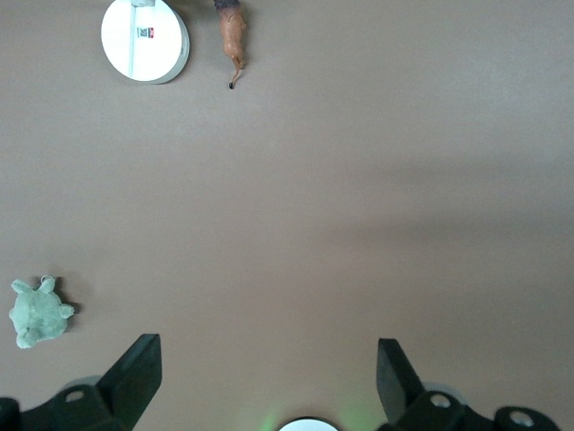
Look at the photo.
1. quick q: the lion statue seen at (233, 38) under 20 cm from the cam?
No.
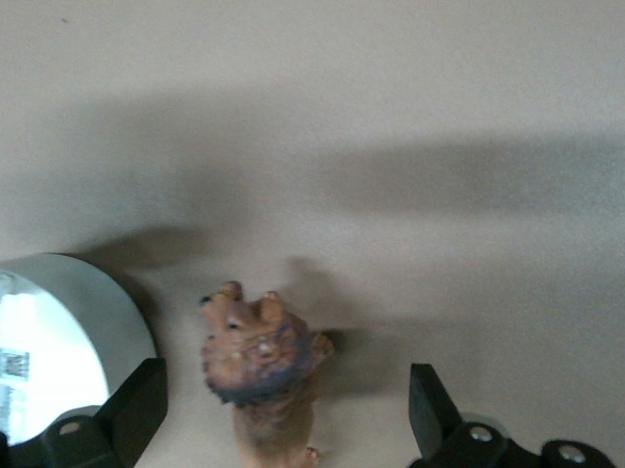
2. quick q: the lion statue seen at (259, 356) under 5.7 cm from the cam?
No.
